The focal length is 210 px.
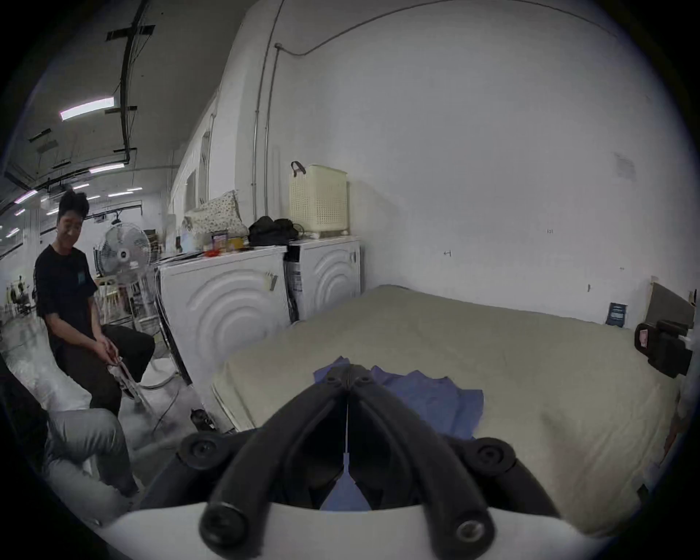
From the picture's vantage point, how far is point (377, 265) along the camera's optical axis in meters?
1.529

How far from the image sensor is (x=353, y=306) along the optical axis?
1076 mm

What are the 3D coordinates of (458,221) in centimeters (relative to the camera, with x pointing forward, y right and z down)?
(111.3, 65.1, -35.8)

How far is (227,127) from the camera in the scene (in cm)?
137.8

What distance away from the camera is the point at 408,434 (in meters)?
0.055

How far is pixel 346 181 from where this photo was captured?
1.522 metres

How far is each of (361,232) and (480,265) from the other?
2.889 ft

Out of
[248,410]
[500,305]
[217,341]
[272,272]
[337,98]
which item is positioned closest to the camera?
[248,410]

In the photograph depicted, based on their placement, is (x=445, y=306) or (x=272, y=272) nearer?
(x=272, y=272)

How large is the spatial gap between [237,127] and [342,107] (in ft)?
2.986

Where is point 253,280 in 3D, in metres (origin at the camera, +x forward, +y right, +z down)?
(0.809, -0.405, 0.000)

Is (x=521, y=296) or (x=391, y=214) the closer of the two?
(x=521, y=296)

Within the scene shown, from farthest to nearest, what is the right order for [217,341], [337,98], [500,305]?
1. [337,98]
2. [500,305]
3. [217,341]

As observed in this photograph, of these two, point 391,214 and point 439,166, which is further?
point 391,214

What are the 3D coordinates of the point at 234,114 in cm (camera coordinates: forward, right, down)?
(127.6, -105.5, -151.1)

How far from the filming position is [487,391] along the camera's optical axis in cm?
42.5

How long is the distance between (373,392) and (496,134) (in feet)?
4.739

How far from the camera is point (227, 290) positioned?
2.352ft

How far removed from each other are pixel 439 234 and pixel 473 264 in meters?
0.280

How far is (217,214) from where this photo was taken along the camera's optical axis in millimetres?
813

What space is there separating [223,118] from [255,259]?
191.0 cm

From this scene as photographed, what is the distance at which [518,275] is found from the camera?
94.2 cm

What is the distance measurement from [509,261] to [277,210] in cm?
186.1
